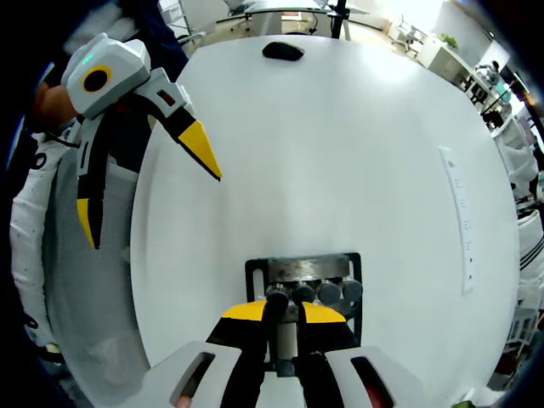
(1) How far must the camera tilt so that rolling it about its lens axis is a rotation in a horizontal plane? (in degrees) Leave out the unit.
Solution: 17
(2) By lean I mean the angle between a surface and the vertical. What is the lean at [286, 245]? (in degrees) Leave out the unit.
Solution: 90
